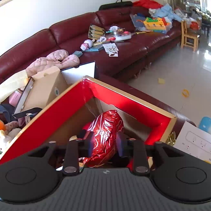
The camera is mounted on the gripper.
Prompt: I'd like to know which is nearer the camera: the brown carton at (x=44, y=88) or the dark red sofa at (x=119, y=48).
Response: The brown carton is nearer.

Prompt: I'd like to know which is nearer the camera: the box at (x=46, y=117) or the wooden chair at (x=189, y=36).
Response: The box is nearer.

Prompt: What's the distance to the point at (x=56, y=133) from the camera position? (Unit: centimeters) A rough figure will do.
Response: The depth is 33 centimeters.

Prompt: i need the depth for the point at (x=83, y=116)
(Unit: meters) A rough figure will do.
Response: It's roughly 0.38 meters from the lens.

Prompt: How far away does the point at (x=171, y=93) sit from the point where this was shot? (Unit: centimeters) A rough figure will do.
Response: Roughly 118 centimeters.

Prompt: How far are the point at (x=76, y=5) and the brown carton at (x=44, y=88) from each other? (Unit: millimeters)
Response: Close to 1426 millimeters.

